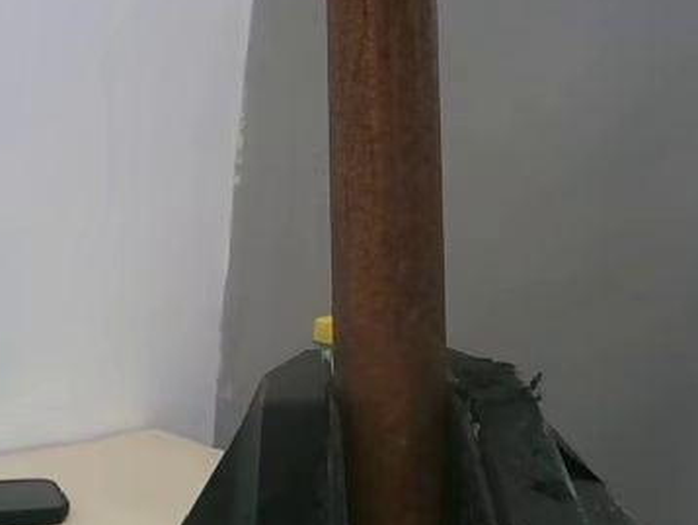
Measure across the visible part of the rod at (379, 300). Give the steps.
Physical size ≈ 1.1 cm
Endpoints: (334, 301), (444, 299)
Apparent size = √((444 − 334)² + (301 − 299)²) = 110 px
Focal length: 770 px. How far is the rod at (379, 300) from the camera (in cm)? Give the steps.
Depth = focal length × physical size ÷ apparent size = 770 × 1.1 ÷ 110 = 7.7 cm
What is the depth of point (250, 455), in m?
0.070
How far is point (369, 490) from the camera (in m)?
0.076
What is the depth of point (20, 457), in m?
0.642
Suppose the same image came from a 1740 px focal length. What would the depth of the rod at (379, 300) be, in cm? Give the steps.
Depth = focal length × physical size ÷ apparent size = 1740 × 1.1 ÷ 110 = 17.4 cm
